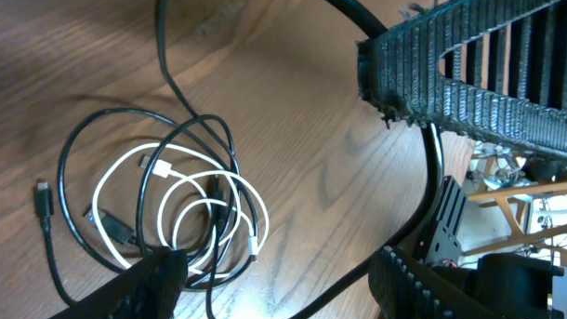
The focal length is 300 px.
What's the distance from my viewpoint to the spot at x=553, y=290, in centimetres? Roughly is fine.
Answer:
Around 31 cm.
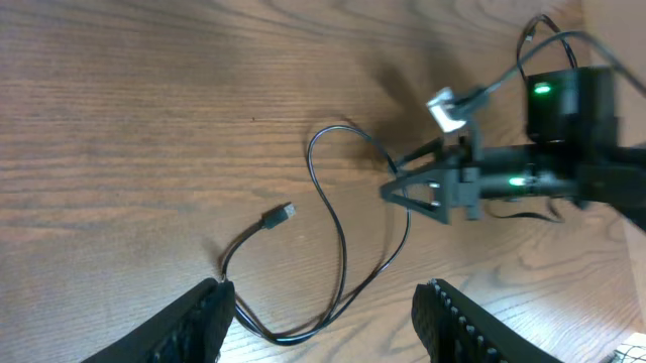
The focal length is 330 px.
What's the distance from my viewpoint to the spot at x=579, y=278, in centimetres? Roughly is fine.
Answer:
Around 66 cm.
